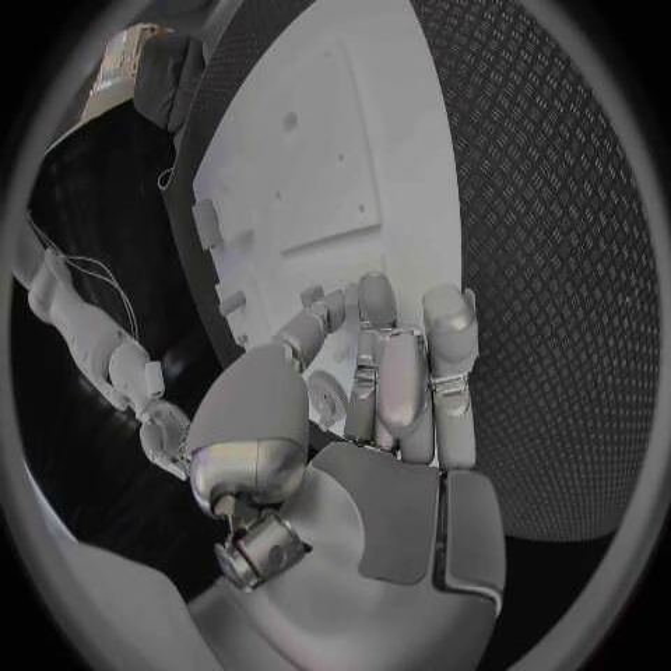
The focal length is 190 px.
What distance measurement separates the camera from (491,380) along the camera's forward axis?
0.112m

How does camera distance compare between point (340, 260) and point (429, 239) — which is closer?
point (429, 239)

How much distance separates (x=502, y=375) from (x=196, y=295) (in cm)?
68.2

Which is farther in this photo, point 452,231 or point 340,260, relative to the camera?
point 340,260

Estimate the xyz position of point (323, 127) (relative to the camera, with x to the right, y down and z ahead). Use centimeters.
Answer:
(-1.0, -11.5, 9.9)

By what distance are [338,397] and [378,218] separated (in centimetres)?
15.3

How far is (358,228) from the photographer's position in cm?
11.7

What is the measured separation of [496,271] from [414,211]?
0.197 feet

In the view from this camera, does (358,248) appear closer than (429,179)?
No

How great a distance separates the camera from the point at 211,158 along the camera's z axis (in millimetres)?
183

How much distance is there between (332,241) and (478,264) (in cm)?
10.7

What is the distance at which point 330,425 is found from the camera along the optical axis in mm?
245

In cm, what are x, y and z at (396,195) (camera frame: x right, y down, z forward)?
(3.6, -6.9, 10.1)

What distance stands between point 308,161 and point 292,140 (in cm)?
2.4

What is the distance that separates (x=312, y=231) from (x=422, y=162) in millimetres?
89

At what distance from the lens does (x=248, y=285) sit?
0.229 metres

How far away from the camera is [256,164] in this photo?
144 millimetres

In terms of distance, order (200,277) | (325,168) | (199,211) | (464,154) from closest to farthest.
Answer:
(464,154), (325,168), (199,211), (200,277)

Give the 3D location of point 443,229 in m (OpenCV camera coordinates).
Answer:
(0.063, -0.049, 0.093)

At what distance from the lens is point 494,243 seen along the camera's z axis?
83 millimetres

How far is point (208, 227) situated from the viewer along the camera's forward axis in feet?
0.696

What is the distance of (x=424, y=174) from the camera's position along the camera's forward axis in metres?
0.086

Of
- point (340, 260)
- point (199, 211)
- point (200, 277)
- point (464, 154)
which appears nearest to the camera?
point (464, 154)
